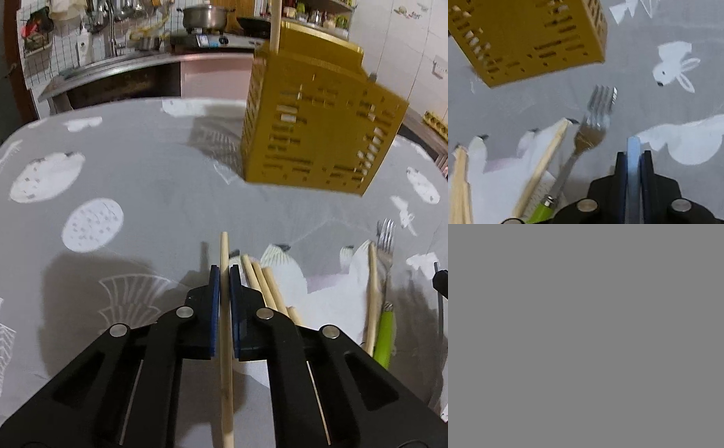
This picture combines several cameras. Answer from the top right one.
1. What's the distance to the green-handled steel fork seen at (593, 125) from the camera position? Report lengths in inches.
7.6 inches, roughly.
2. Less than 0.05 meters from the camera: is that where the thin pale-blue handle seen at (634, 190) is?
no
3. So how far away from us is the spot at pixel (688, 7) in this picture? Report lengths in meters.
Its depth is about 0.246 meters.
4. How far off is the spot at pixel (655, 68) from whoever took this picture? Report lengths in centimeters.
Roughly 20.6 centimeters from the viewpoint.
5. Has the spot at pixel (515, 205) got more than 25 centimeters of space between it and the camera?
no
